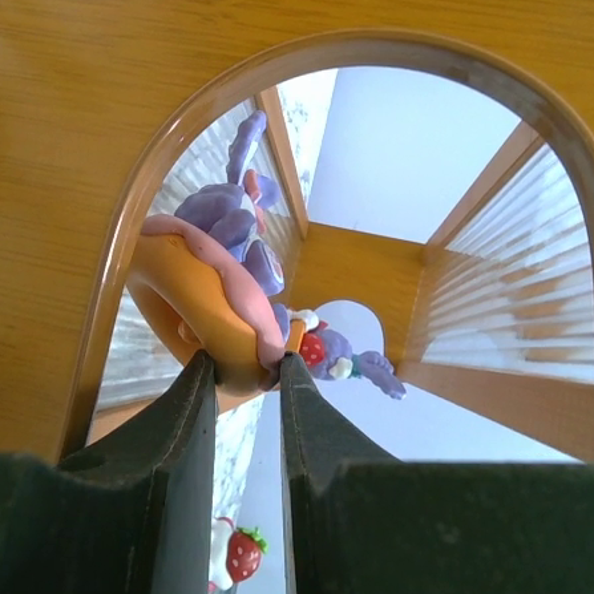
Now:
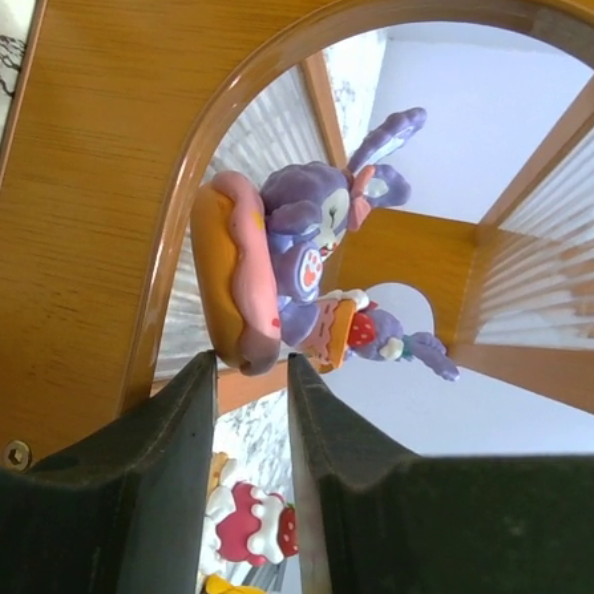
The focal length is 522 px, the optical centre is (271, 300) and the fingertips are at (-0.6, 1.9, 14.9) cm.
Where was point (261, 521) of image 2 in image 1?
[211, 547]
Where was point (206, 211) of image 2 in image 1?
[162, 241]
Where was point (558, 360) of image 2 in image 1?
[498, 383]
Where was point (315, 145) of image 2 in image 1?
[266, 166]
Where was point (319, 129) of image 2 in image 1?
[271, 150]
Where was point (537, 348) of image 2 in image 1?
[478, 370]
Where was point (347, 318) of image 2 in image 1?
[297, 338]
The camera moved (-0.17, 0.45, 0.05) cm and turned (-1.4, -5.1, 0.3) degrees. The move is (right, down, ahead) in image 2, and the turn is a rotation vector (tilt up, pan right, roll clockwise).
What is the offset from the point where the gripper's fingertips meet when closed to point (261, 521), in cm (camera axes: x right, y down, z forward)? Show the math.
Same point in image 1: (211, 547)
Lens distortion: small
With the camera's turn undone = (211, 547) rotated by (1.4, 5.1, -0.3) degrees = (259, 530)
Parallax in y = 530 - 521 = 9 px, too small to triangulate
Depth by eye ≈ 24.0 cm
Right of the camera = (x - centre x) * depth / focal length = (261 - 271) * 24.0 / 522 = -0.5 cm
Down from the camera = (y - centre y) * depth / focal length = (521 - 300) * 24.0 / 522 = 10.2 cm
From the fingertips = (right, down, depth) - fingertips = (-0.5, 10.2, 24.0) - (-0.6, 1.9, 14.9) = (0.1, 8.3, 9.1) cm
Between the fingers? no
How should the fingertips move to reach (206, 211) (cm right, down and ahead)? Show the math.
Same point in image 1: (162, 241)
Lens distortion: too large to triangulate
Depth by eye ≈ 12.9 cm
Right of the camera = (x - centre x) * depth / focal length = (206 - 271) * 12.9 / 522 = -1.6 cm
Down from the camera = (y - centre y) * depth / focal length = (211 - 300) * 12.9 / 522 = -2.2 cm
From the fingertips = (right, down, depth) - fingertips = (-1.6, -2.2, 12.9) - (-0.6, 1.9, 14.9) = (-1.0, -4.1, -2.0) cm
Between the fingers? no
